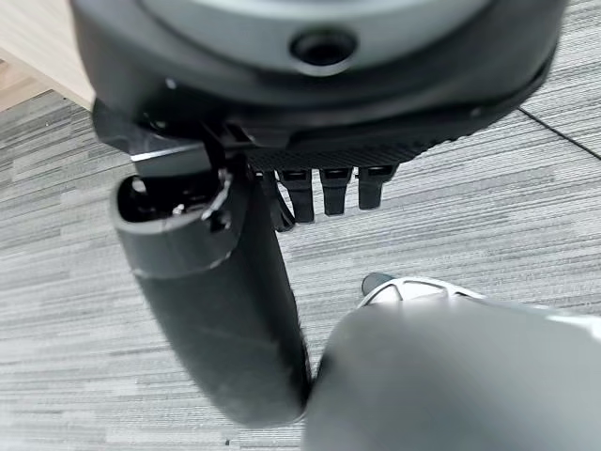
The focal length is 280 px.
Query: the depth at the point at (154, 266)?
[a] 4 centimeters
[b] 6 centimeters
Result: b
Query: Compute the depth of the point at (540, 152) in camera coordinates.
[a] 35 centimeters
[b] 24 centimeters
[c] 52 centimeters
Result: c
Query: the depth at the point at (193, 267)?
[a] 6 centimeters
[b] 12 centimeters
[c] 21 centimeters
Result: a
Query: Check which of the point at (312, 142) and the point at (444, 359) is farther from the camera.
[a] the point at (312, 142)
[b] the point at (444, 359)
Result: b
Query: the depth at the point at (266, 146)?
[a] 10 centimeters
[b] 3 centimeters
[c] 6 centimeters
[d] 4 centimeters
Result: c
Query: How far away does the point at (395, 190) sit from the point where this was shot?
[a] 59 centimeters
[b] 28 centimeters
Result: a
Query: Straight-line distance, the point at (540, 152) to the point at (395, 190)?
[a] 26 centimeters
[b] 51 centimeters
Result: a
